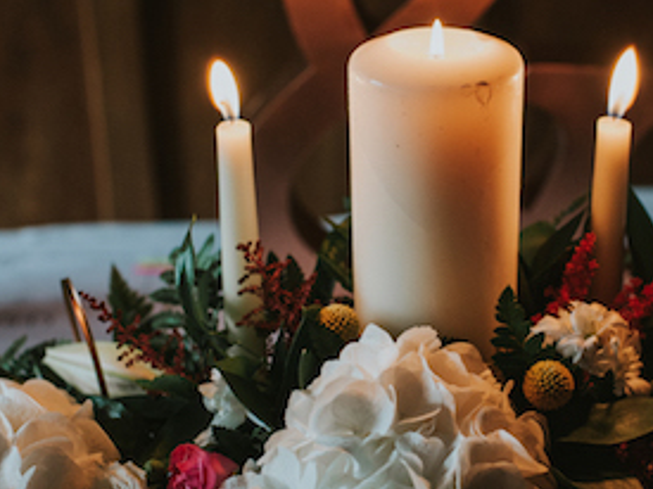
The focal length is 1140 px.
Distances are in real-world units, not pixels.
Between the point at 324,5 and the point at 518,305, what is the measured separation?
0.56m

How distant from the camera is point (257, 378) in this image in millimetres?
542

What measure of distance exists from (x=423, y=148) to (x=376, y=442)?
131 millimetres

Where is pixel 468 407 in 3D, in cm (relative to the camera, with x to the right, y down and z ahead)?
(6, 7, 46)

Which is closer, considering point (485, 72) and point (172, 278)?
point (485, 72)

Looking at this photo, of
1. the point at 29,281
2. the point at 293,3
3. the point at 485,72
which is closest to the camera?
the point at 485,72

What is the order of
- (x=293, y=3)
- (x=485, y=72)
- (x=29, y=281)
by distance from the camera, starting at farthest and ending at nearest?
(x=29, y=281) > (x=293, y=3) > (x=485, y=72)

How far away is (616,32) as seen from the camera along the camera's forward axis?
195cm

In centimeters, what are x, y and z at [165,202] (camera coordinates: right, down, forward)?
(-30, -8, 217)

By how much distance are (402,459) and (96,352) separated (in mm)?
220

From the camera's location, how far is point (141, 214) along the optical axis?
6.98 feet

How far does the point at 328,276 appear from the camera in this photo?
613 millimetres

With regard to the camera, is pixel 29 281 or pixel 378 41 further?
pixel 29 281

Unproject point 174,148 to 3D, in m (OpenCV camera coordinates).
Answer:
(-0.28, -0.18, 2.13)

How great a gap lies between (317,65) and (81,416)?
0.55 metres

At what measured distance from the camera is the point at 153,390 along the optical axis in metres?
0.57

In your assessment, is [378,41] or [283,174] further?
[283,174]

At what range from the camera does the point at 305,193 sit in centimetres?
211

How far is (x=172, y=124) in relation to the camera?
2105 mm

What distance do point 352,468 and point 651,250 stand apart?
9.9 inches

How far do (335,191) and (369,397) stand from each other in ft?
5.51

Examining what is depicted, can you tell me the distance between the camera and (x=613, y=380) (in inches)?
19.8

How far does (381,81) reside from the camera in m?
0.49
